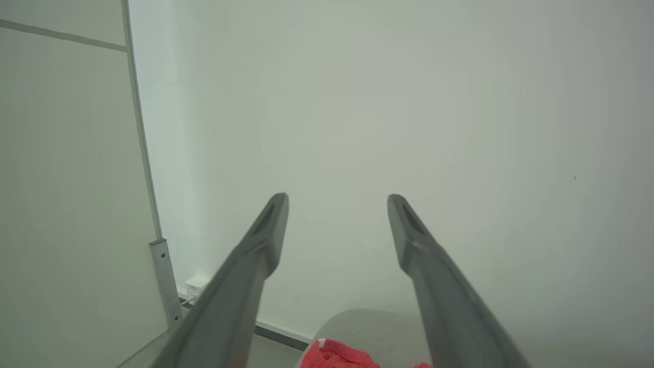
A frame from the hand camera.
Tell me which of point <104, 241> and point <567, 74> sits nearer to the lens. point <567, 74>
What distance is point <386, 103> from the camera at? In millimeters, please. 519 millimetres
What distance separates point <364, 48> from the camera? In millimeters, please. 518 millimetres
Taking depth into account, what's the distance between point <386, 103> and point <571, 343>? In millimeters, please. 589 millimetres
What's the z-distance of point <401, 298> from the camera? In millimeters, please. 561 millimetres
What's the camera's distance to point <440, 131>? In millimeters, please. 484 millimetres
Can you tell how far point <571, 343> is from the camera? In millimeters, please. 436 millimetres
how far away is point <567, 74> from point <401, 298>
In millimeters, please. 531 millimetres
